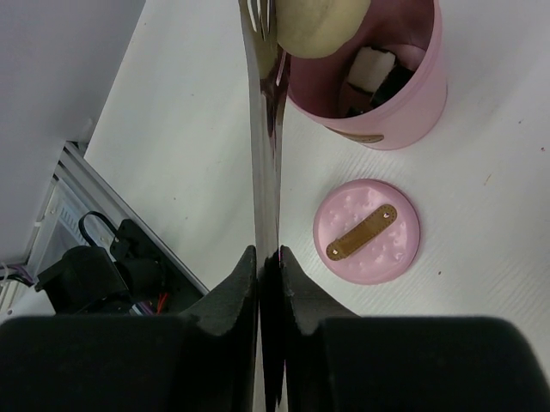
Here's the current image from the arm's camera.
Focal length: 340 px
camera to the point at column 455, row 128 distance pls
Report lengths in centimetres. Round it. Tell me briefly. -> Estimated at 31 centimetres.
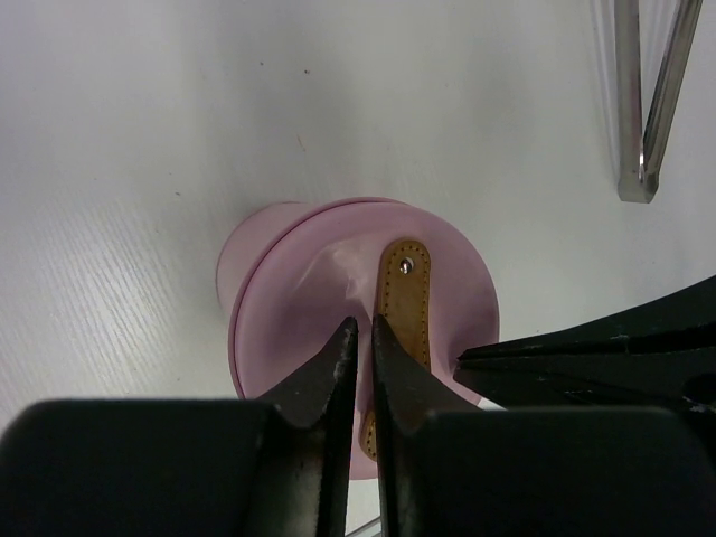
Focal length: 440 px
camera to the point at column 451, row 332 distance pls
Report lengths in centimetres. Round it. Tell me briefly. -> Estimated at 17 centimetres.
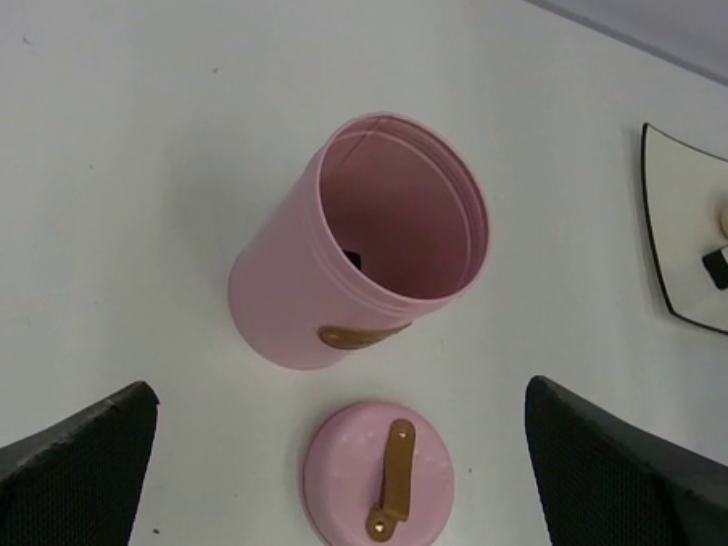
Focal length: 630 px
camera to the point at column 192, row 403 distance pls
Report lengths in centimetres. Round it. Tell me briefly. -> Estimated at 39 centimetres.
